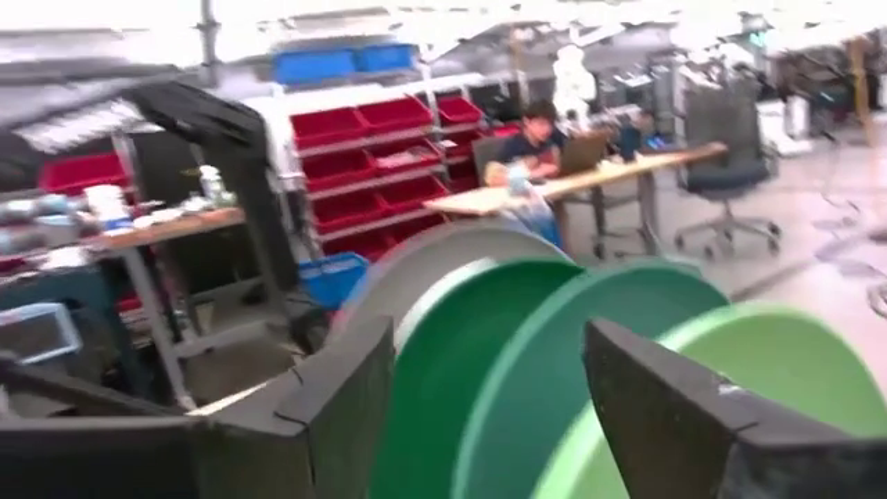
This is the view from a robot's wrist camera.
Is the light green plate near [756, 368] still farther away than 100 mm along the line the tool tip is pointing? No.
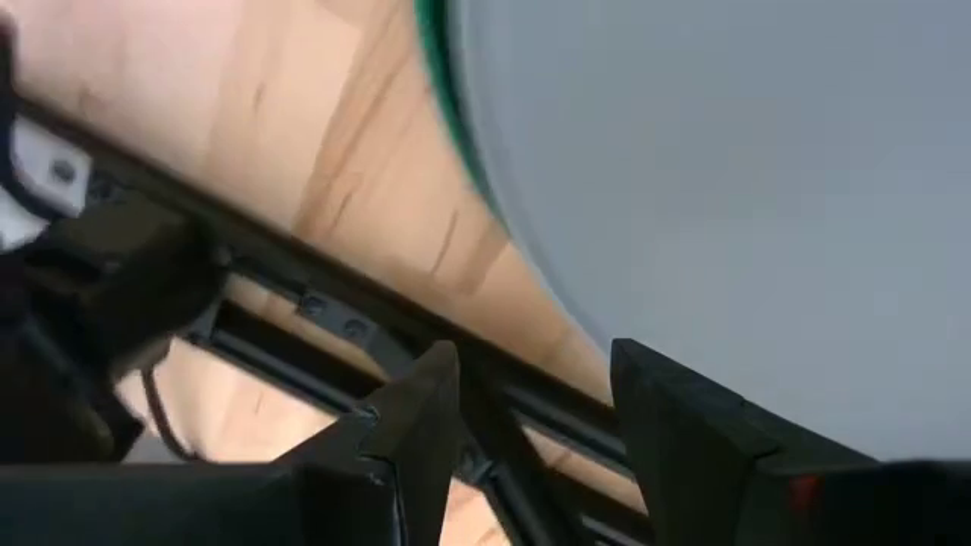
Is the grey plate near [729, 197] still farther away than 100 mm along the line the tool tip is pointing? No.
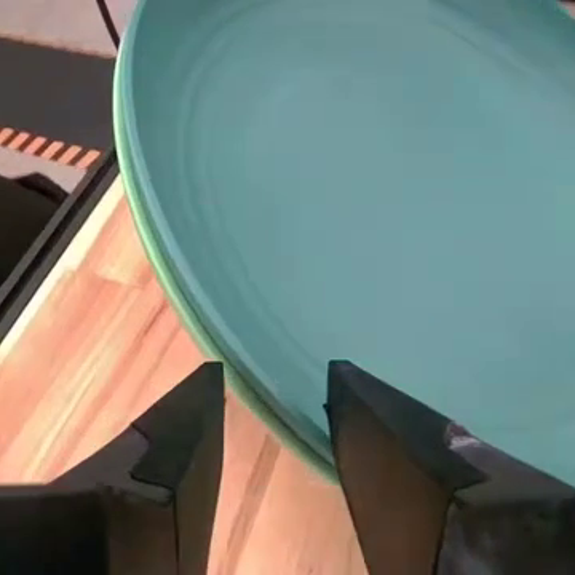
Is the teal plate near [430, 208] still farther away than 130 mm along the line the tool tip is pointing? No.
